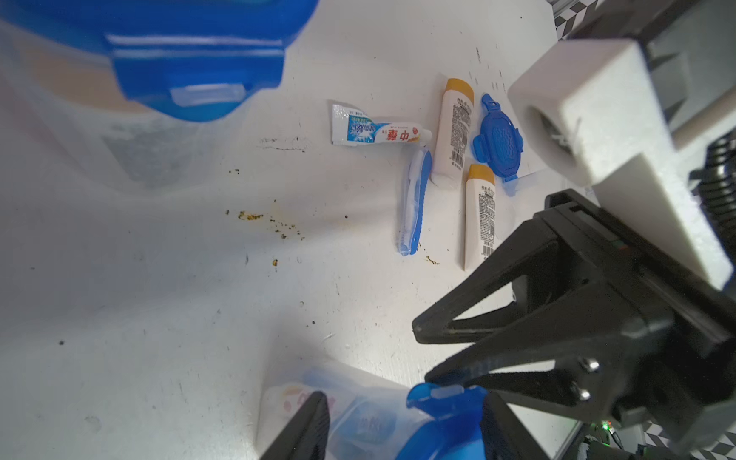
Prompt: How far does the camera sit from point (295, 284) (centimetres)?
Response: 21.1

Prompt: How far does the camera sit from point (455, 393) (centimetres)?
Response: 10.1

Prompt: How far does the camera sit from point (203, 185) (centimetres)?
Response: 18.9

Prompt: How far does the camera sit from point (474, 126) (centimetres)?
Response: 36.3

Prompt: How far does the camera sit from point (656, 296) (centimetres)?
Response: 8.9

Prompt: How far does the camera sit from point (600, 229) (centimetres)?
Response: 11.7

